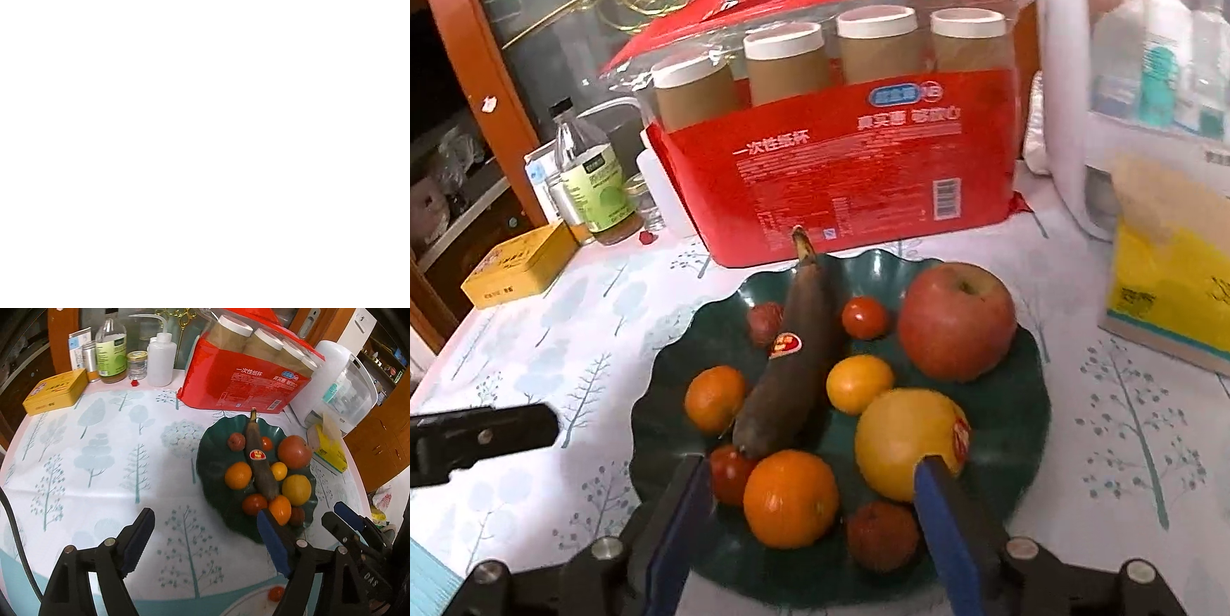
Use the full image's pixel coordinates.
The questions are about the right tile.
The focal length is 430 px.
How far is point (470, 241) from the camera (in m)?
1.074
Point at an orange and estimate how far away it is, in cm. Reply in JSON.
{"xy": [789, 497], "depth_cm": 17.7}
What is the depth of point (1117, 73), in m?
0.212
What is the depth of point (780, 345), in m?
0.247
